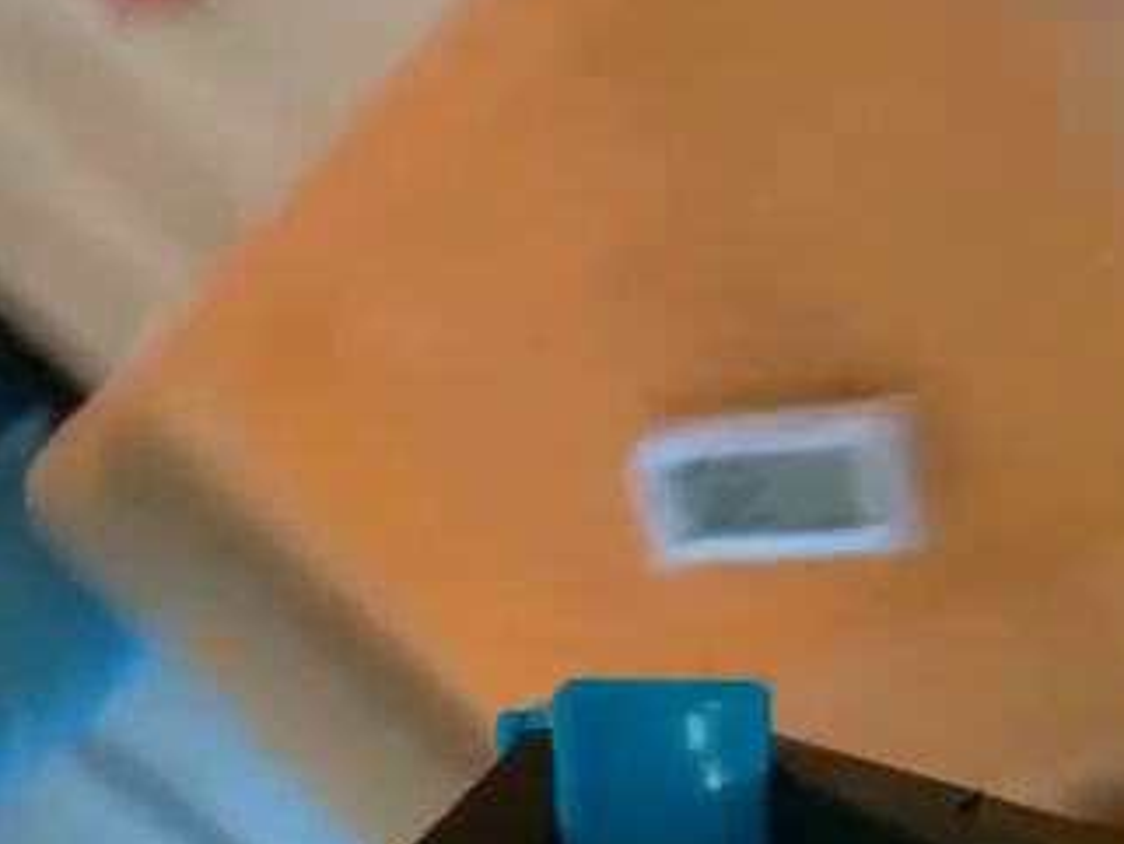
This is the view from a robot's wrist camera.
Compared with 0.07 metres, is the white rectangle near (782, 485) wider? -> No
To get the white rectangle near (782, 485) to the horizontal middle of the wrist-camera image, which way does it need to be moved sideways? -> Left
